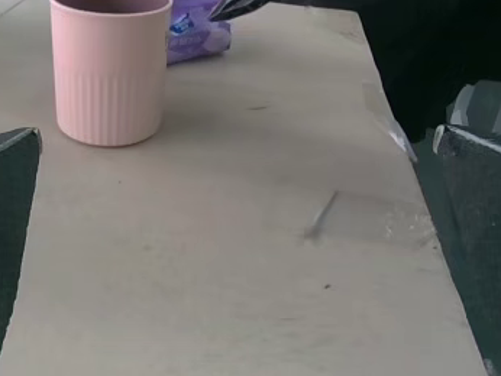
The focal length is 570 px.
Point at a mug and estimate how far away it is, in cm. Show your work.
Location: (109, 61)
Edge pixels: (52, 63), (167, 63)
Size in pixels = 167 − 52 = 115 px
Physical size ≈ 7.6 cm
Distance from the camera = focal length × physical size / size in pixels = 570 × 7.6 / 115 = 37.7 cm
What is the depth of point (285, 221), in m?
0.34
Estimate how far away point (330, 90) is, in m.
0.50
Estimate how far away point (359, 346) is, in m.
0.26
